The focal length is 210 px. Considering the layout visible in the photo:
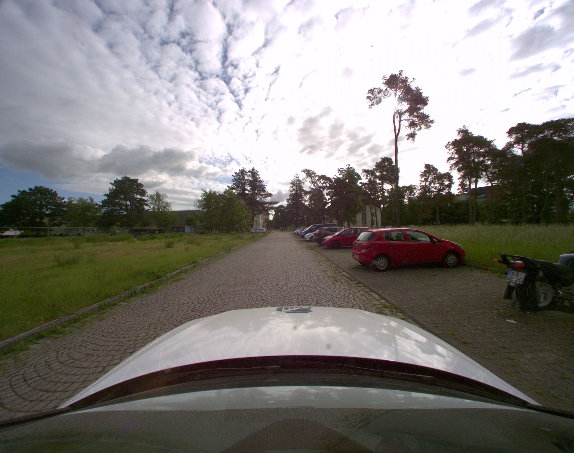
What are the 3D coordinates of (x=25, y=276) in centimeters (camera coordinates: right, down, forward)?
(-867, 165, 701)

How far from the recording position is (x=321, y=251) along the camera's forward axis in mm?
13903

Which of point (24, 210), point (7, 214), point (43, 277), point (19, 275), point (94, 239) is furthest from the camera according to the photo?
point (24, 210)

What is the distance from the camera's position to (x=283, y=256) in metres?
11.2

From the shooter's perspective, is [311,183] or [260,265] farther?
[311,183]

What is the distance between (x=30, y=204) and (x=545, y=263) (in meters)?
105

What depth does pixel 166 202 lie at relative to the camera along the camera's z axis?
239 feet

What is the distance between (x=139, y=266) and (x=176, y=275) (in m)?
1.86

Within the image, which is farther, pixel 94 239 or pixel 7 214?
pixel 7 214

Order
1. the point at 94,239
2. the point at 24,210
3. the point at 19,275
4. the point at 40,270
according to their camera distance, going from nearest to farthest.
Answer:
the point at 19,275 → the point at 40,270 → the point at 94,239 → the point at 24,210

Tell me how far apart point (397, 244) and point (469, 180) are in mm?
54012

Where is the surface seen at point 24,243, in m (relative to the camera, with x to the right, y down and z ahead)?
(-27.65, 1.87, 22.27)

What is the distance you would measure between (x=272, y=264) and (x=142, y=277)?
4.30m

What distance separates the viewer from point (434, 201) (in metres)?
72.1

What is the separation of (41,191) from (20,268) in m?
93.8

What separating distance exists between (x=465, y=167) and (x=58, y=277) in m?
53.7

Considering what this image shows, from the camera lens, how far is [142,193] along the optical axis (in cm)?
7210

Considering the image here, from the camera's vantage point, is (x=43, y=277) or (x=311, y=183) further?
(x=311, y=183)

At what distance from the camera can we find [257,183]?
67206 mm

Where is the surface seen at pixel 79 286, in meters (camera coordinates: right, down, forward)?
(-4.88, 1.40, 4.94)

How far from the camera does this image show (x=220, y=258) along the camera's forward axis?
455 inches

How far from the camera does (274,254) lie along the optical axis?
12277mm

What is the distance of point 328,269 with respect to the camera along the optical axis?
8019mm
